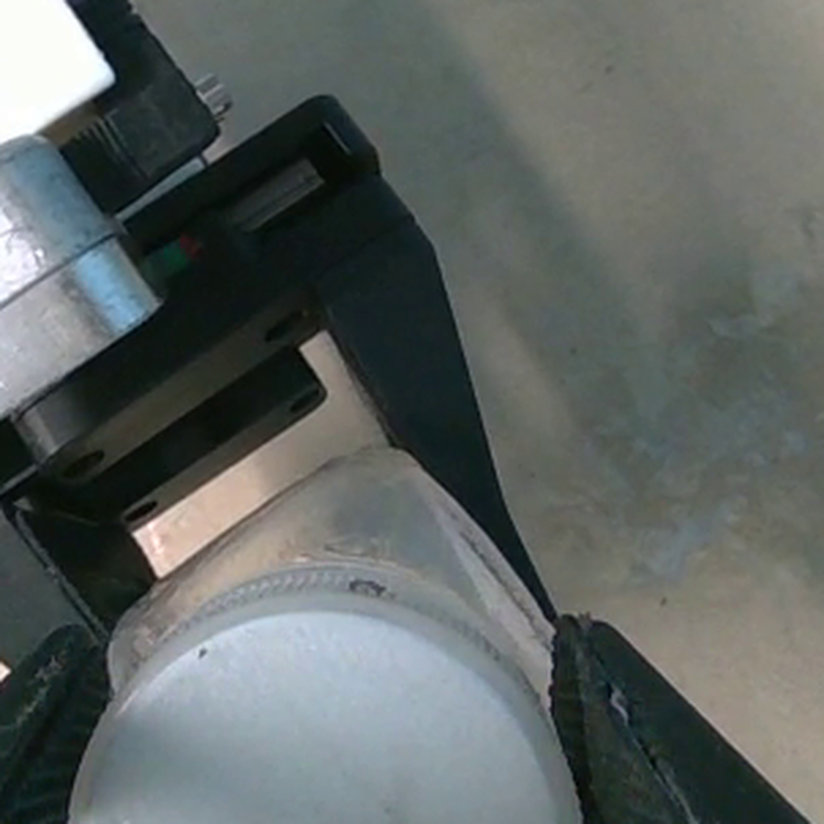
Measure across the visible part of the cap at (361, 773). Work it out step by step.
Real size: about 3.7 cm
Edge pixels: (83, 773), (568, 773)
Apparent size = 568 - 83 = 485 px
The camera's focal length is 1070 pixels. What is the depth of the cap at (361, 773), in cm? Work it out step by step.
Distance from the camera = focal length * real size / apparent size = 1070 * 3.7 / 485 = 8.2 cm
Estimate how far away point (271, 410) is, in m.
0.209
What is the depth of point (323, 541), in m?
0.133
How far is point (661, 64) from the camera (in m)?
0.305
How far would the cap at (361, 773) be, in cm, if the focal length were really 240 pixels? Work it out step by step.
Distance from the camera = focal length * real size / apparent size = 240 * 3.7 / 485 = 1.8 cm
